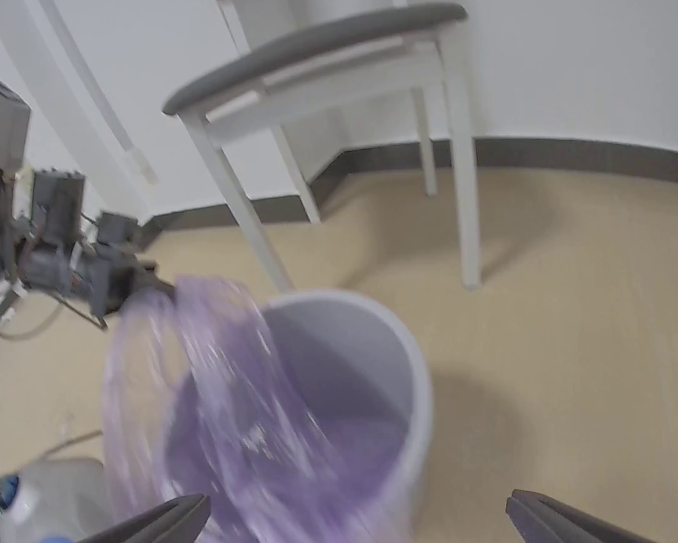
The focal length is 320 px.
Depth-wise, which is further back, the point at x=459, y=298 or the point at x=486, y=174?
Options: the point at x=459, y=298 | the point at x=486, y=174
the point at x=486, y=174
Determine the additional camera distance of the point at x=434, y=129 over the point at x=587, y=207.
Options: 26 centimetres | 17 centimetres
26 centimetres
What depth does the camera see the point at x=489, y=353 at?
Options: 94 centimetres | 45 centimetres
45 centimetres
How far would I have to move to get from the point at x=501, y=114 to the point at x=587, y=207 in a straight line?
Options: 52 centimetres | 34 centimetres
34 centimetres
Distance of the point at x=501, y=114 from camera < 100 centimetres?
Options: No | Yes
Yes
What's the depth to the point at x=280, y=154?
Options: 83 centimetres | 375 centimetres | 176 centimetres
83 centimetres
